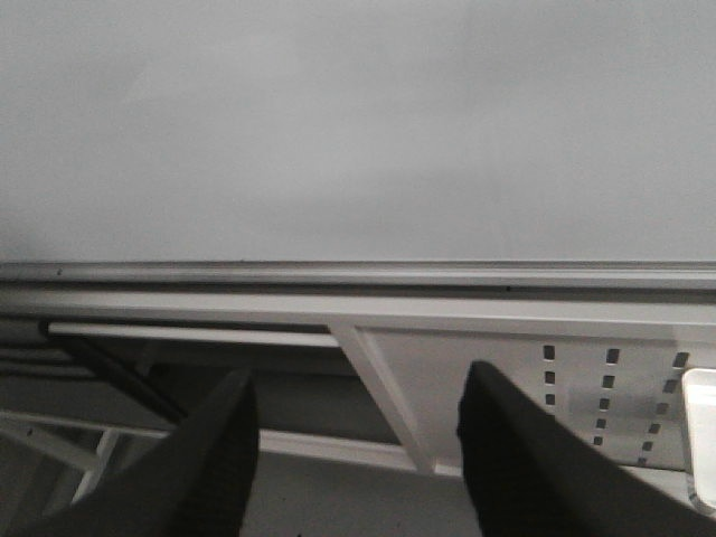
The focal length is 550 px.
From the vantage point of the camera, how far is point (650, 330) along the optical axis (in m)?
0.31

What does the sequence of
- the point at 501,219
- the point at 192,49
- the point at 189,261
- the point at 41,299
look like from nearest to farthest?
the point at 192,49 < the point at 501,219 < the point at 189,261 < the point at 41,299

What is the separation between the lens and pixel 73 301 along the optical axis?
444 mm

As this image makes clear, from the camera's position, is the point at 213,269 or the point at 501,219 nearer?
the point at 501,219

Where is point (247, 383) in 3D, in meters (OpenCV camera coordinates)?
(-0.022, 0.024, 0.103)

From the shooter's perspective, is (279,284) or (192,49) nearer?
(192,49)

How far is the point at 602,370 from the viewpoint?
388mm

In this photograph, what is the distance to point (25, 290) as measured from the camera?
1.513ft

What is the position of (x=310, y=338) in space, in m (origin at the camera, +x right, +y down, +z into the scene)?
(-0.041, 0.065, 0.433)

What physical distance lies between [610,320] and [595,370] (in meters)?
0.09

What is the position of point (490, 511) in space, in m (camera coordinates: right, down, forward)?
(0.023, 0.045, 0.098)

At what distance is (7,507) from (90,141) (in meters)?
1.17

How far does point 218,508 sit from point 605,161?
0.21 metres

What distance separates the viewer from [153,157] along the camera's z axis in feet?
0.92

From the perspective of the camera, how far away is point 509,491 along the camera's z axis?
0.09m

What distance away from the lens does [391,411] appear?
0.51m

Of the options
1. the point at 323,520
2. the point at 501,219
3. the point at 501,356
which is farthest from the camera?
the point at 323,520

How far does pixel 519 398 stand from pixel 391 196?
0.19 meters

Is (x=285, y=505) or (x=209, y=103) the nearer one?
(x=209, y=103)

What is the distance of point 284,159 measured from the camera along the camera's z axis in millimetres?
265

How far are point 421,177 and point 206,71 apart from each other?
105 mm

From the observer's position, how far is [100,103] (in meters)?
0.26
